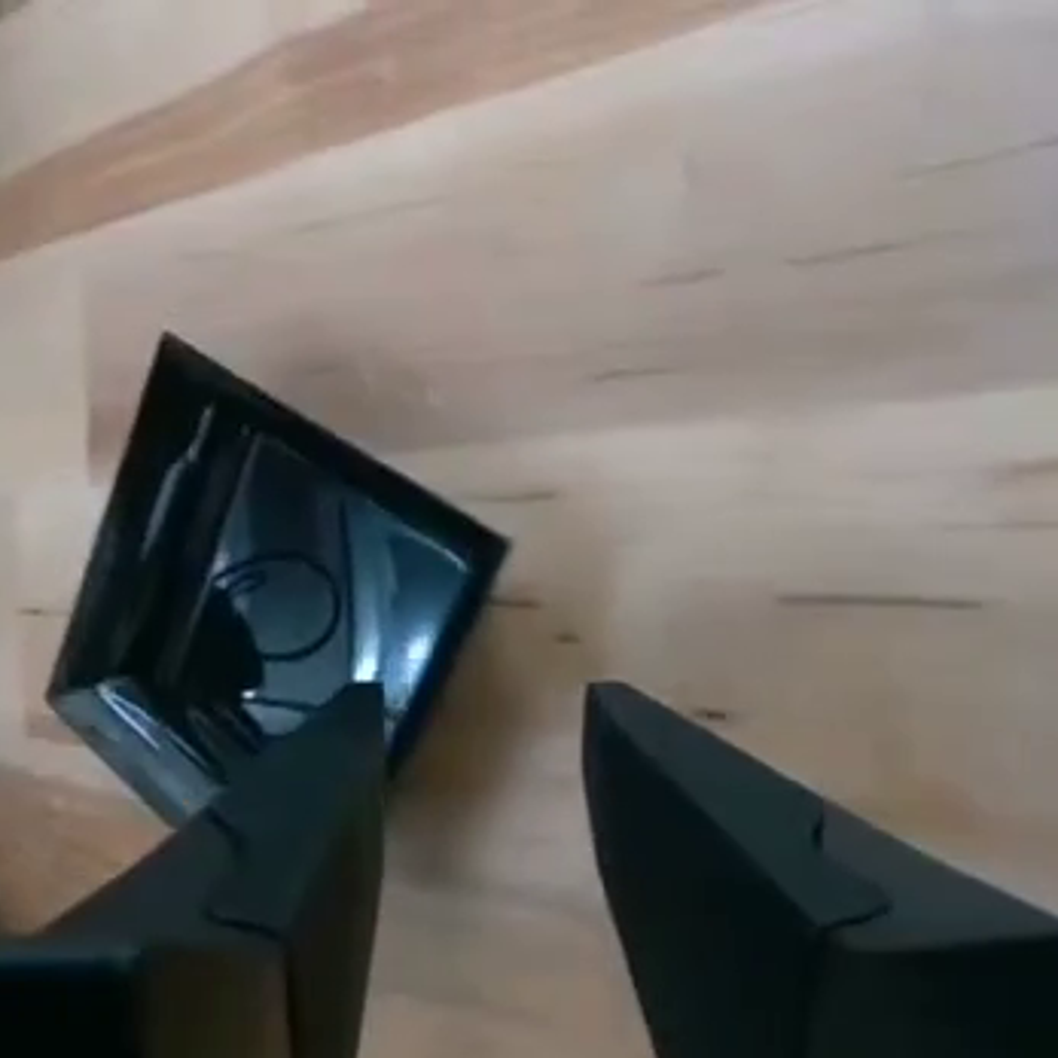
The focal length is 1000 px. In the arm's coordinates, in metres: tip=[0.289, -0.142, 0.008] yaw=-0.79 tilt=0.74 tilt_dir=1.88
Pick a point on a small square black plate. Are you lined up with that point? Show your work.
Small square black plate: at (285, 580)
Going straight down, the gripper lands at: (567, 699)
Error right in the image ≈ -0.030 m
Error up in the image ≈ 0.013 m
Image right, in the arm's axes = (cos(yaw), sin(yaw)) = (cos(-0.79), sin(-0.79)) = (0.704, -0.710)
Image up, in the arm's axes = (-sin(yaw), cos(yaw)) = (0.710, 0.704)
Move = error right × image right + error up × image up = -0.030 × (0.704, -0.710) + 0.013 × (0.710, 0.704) = (-0.012, 0.030) m
Target = tip + move = (0.289, -0.142) + (-0.012, 0.030) = (0.277, -0.112) m
Length of the move = √((-0.012)² + 0.030²) = 0.032 m
Lined up (within 0.02 m)? 0.032 ≥ 0.02, so no
